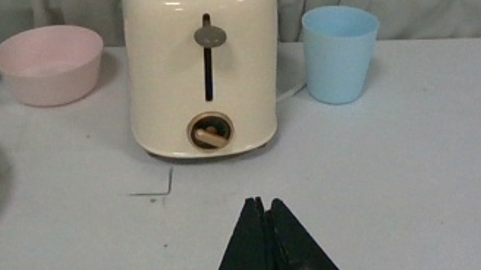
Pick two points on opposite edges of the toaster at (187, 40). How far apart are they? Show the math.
True size ~ 12.5 cm
Endpoints: (126, 45), (276, 35)
Size in the image = sqrt((276 - 126)**2 + (45 - 35)**2) = 150 px
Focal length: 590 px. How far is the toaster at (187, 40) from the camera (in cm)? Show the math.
Depth = focal length * true size / size in the image = 590 * 12.5 / 150 = 49.2 cm
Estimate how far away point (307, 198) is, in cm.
48.4
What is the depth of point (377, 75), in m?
0.659
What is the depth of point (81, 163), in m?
0.530
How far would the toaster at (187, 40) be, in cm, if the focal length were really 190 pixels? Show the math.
Depth = focal length * true size / size in the image = 190 * 12.5 / 150 = 15.8 cm
